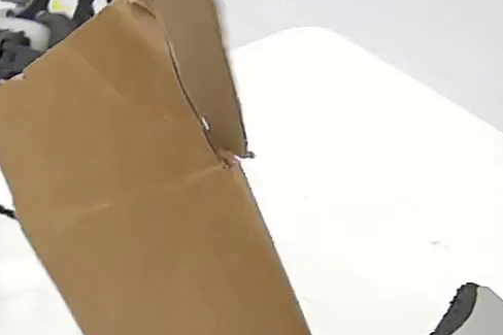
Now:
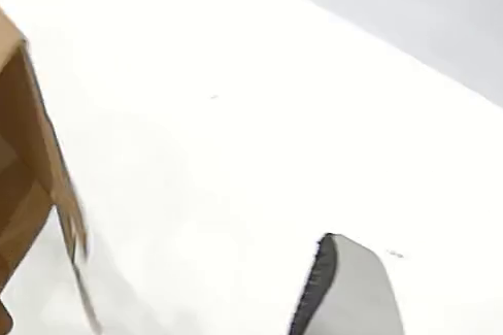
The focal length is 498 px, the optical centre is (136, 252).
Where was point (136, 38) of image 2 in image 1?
[352, 170]
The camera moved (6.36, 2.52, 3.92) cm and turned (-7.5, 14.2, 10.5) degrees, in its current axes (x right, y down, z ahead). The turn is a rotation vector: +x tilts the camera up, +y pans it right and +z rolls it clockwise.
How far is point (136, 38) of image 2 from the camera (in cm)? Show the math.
Match in image 1: (352, 170)
Lens distortion: too large to triangulate
Estimated depth ≈ 43.1 cm
